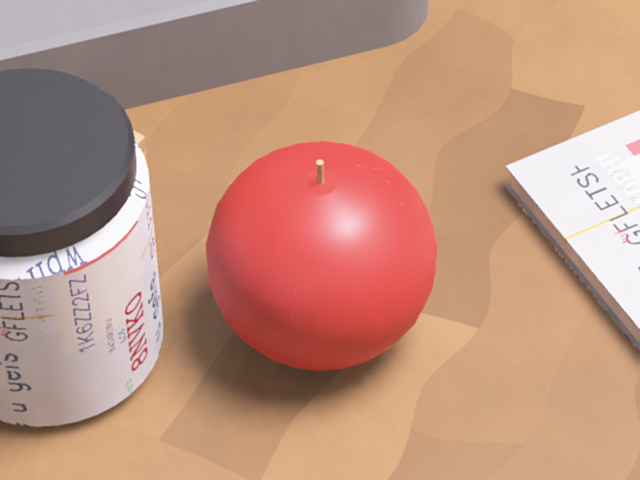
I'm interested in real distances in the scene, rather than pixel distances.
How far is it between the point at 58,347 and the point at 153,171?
138 millimetres

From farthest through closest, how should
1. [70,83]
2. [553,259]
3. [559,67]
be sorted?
[559,67] > [553,259] > [70,83]

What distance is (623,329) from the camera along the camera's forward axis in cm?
83.6

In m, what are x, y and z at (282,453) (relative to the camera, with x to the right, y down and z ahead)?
(-0.013, 0.075, 0.802)

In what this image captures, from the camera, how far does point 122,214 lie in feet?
2.48

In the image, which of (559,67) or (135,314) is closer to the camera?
(135,314)

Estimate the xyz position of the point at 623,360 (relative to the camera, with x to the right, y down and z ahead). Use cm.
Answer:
(11.0, 4.4, 82.7)

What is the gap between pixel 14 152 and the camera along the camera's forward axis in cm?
75.4

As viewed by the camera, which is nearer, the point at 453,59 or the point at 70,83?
the point at 70,83

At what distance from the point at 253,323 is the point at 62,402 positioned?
0.07 meters

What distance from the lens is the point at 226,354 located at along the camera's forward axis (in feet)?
2.73

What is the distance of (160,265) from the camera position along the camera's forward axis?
860 millimetres

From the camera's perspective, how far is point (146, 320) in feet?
2.62

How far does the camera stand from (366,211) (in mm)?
779

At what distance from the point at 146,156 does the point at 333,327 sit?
0.14 metres

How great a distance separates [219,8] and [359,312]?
0.557 feet

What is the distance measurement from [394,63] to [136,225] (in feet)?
0.67

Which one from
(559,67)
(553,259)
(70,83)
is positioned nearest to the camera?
(70,83)

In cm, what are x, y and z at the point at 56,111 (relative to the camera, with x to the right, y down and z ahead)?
(-8.8, -4.3, 76.6)

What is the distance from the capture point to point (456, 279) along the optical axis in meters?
0.85

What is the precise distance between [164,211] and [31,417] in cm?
11.5

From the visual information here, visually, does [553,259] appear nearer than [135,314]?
No

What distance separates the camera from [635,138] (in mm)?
885
